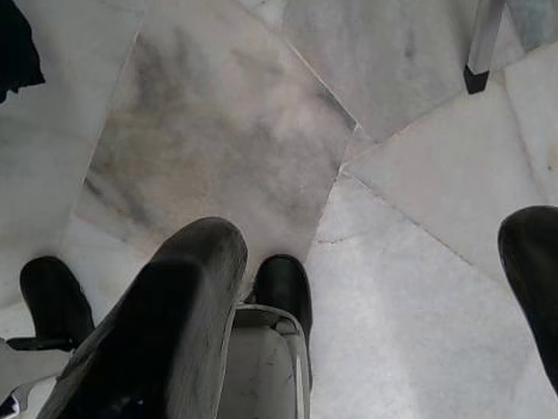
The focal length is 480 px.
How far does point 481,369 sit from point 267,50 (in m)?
0.50

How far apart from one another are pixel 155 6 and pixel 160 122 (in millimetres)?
143

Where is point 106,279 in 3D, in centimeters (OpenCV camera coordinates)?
(-22.2, 9.1, 62.9)

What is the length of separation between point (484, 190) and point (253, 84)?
12.77 inches

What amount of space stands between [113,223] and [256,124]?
0.726 ft

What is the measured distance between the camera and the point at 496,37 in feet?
1.95

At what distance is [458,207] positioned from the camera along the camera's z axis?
2.011ft

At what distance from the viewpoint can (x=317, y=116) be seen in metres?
0.61

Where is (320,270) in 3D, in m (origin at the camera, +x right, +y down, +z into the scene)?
(0.052, 0.078, 0.618)

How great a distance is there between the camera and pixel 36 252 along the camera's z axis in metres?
0.63

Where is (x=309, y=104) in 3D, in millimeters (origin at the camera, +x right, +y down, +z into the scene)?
(38, -131, 605)

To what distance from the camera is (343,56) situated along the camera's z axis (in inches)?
23.62

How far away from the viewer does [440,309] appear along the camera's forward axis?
622mm

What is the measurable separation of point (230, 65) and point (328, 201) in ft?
0.69

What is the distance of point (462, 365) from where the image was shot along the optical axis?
626 millimetres

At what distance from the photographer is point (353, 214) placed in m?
0.61

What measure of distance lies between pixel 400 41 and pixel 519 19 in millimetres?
152

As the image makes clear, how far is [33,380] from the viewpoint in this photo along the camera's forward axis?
520mm
